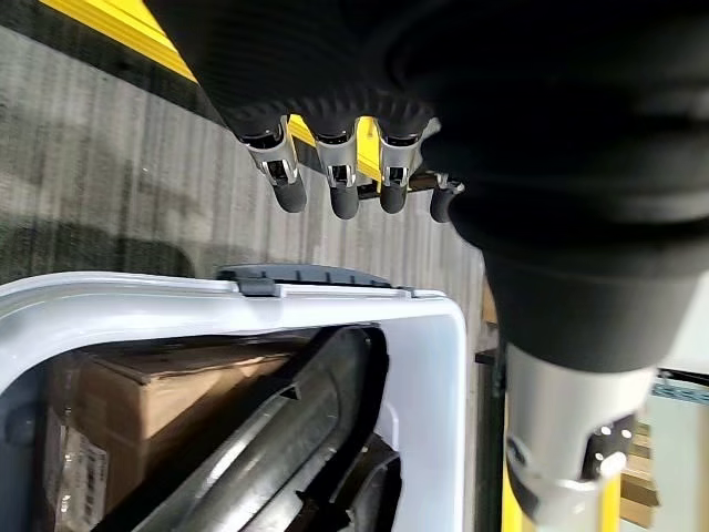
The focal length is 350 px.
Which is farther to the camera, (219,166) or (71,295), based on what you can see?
(219,166)

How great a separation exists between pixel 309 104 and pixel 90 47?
0.564 metres

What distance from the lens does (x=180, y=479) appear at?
17.9 cm

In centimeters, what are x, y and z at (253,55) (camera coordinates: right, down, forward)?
(-2.1, -4.4, 6.6)

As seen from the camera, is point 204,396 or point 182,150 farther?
point 182,150

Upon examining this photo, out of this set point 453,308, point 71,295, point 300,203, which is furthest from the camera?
point 453,308

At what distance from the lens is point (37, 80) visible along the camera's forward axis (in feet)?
1.326

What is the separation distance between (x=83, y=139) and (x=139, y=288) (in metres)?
0.457

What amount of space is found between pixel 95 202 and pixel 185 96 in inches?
8.33

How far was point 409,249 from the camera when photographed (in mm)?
1010

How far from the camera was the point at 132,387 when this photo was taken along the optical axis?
7.24 inches

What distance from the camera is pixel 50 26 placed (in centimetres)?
41.1

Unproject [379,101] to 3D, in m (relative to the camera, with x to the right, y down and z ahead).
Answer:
(0.004, -0.040, 0.075)

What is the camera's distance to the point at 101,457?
20.7cm

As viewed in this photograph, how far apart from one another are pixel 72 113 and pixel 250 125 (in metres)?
0.498

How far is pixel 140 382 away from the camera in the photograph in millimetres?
182

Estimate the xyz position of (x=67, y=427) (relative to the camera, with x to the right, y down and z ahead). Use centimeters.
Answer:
(-20.2, 9.7, 23.7)

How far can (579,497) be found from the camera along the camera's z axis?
77 mm

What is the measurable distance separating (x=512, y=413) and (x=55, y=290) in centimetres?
13.7

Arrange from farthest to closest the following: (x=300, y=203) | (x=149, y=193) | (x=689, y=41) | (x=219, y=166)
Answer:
1. (x=219, y=166)
2. (x=149, y=193)
3. (x=300, y=203)
4. (x=689, y=41)

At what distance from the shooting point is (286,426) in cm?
23.6

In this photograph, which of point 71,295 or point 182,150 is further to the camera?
point 182,150

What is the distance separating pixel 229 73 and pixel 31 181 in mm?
495
